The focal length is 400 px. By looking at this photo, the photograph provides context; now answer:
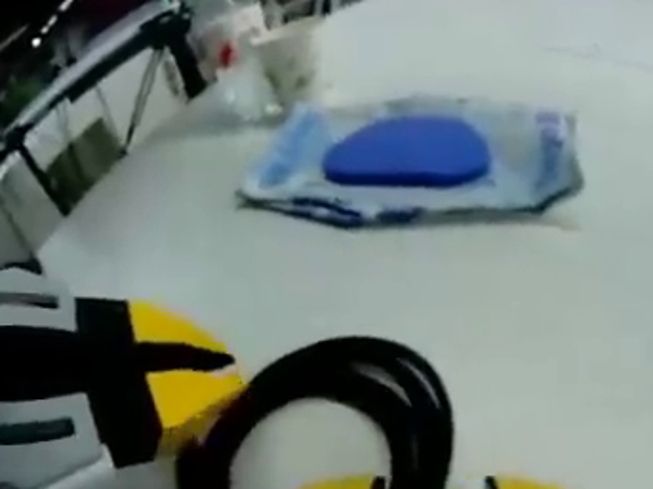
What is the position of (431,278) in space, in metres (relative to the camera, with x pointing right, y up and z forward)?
(0.050, -0.016, 0.187)

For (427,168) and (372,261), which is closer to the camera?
(372,261)

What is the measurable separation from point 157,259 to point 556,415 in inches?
10.62

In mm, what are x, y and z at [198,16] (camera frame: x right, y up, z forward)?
(-137, 222, 337)

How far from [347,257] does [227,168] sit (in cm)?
17.6

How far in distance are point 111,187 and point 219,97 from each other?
0.605ft

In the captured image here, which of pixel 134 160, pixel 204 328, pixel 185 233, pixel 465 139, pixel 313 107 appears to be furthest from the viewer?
pixel 134 160

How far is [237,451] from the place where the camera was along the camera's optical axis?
15.7 cm

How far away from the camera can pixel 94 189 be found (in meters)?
0.46

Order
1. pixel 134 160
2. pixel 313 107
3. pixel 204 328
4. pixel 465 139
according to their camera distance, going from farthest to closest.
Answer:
pixel 134 160
pixel 313 107
pixel 465 139
pixel 204 328

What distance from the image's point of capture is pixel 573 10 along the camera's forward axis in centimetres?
48.1

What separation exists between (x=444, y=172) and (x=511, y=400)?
137mm

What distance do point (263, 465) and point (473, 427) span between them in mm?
87

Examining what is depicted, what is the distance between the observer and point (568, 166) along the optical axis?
18.0 cm

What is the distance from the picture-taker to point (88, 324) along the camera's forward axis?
128mm

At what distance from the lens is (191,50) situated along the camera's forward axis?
2.179 feet

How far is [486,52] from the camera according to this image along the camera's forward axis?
38.4 cm

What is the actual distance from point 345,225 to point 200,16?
0.900 ft

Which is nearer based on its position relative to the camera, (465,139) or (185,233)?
(465,139)

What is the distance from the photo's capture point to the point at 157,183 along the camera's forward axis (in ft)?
1.25

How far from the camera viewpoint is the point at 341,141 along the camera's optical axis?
0.933 feet

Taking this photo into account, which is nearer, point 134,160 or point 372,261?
point 372,261

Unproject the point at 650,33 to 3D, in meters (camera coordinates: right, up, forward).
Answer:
(0.418, 0.327, 0.376)
